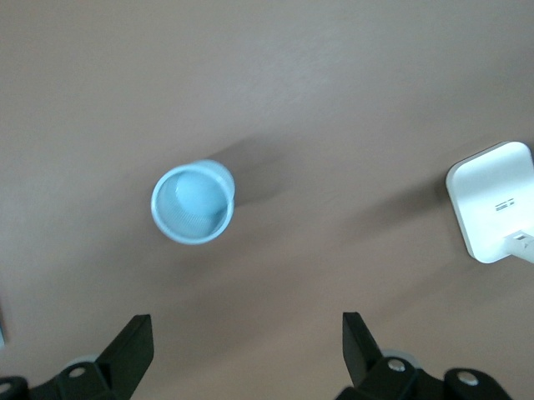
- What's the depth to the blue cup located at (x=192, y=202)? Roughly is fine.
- 45 centimetres
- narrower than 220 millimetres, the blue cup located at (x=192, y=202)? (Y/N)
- Y
